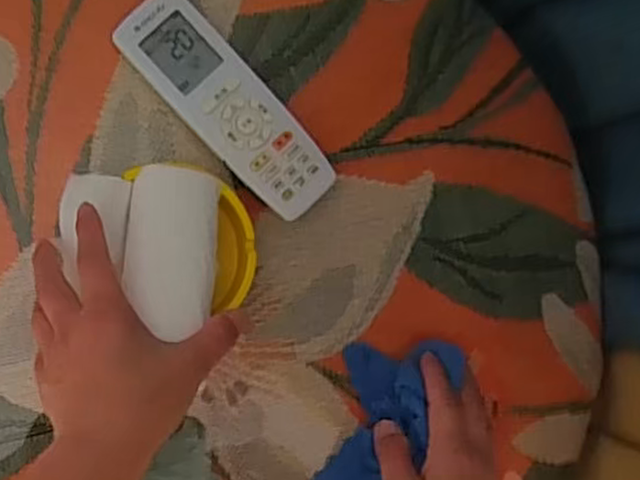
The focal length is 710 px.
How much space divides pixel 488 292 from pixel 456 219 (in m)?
0.056

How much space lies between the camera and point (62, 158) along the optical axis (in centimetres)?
44.0

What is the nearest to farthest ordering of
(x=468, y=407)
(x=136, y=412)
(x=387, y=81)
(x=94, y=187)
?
(x=136, y=412) < (x=94, y=187) < (x=468, y=407) < (x=387, y=81)

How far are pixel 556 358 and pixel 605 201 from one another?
0.375 feet

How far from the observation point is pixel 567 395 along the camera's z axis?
20.94 inches

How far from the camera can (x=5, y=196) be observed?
428mm

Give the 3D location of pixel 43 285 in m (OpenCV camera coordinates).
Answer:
(-0.155, 0.025, 0.385)

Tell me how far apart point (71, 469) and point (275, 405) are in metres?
0.186

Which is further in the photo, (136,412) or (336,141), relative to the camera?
(336,141)

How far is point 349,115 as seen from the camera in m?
0.496

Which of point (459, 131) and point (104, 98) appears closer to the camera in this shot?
point (104, 98)

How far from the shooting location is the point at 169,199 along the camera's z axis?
419mm

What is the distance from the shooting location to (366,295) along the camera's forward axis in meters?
0.493

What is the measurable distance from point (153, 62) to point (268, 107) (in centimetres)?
7.6

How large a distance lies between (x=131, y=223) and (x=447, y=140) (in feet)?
0.753

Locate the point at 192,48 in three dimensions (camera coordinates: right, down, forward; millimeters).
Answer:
(-80, -118, 453)

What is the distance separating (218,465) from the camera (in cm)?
45.4

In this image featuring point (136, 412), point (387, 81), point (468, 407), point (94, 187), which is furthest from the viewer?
point (387, 81)

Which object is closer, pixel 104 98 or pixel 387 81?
pixel 104 98

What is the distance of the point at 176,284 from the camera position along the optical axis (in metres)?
0.396

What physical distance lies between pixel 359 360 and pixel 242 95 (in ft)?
0.613

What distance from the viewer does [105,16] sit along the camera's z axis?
0.455 meters

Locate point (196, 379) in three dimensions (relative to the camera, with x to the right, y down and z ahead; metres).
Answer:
(-0.064, 0.072, 0.359)
